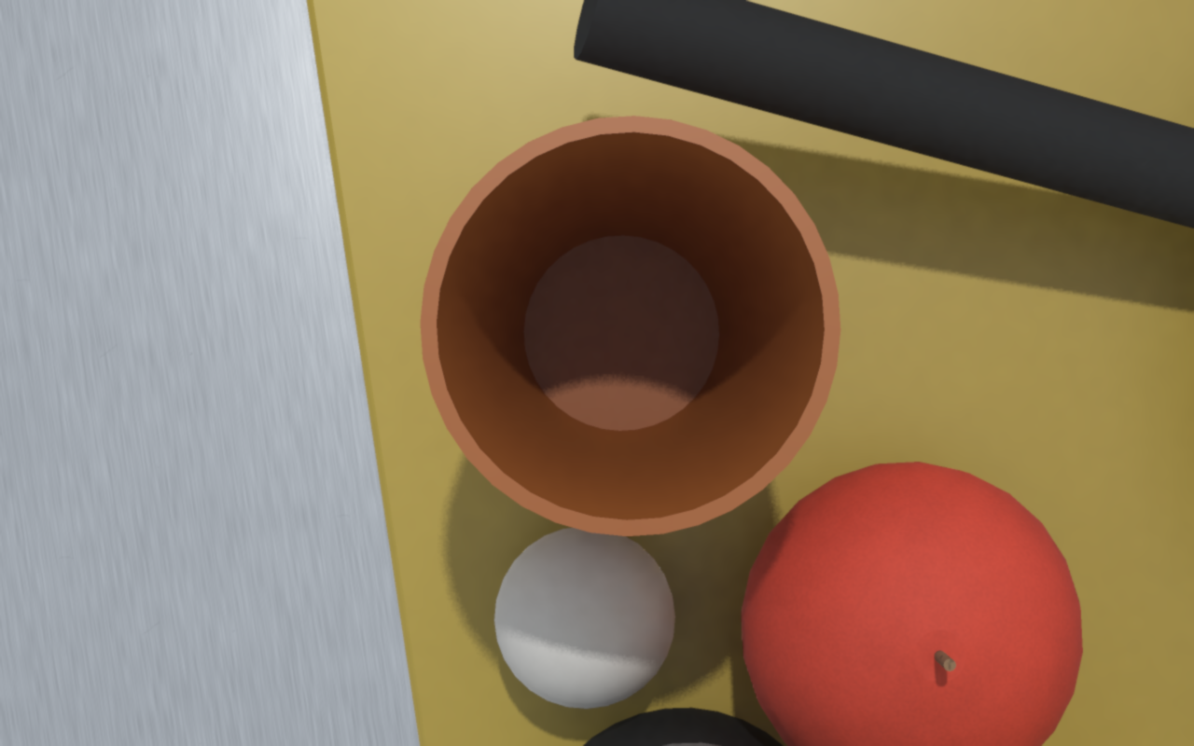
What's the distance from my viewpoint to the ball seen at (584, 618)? 39.2 cm.
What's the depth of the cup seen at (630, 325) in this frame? 43.0 cm.
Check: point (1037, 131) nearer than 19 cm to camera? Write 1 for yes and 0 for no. 0
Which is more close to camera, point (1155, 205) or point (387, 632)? Point (1155, 205).
